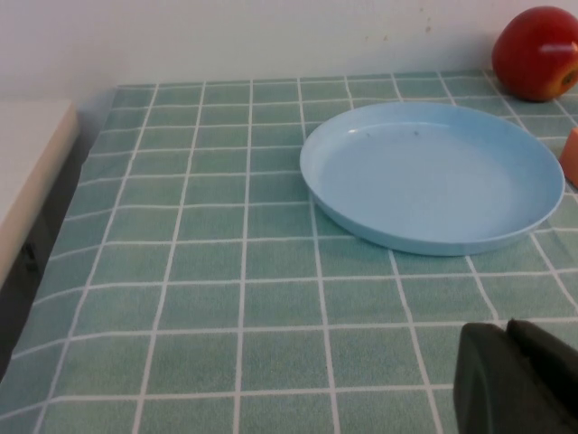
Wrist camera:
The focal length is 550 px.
### Is pixel (95, 278) nearer to the camera than pixel (489, 418), or the other way round? Use a full sentence.
In this photo, of pixel (489, 418) and pixel (95, 278), the one closer to the camera is pixel (489, 418).

### What depth would a depth sensor at the camera report for pixel (107, 177), in inches? Tell me briefly.
Pixel (107, 177) appears at a camera distance of 14.2 inches.

### Hey, which is nearer the camera, pixel (524, 218) or pixel (398, 314)? Use a full sentence.
Between pixel (524, 218) and pixel (398, 314), the one that comes first in depth is pixel (398, 314).

### Distance from camera to pixel (392, 295): does it exceed 20 inches? Answer yes or no.
no

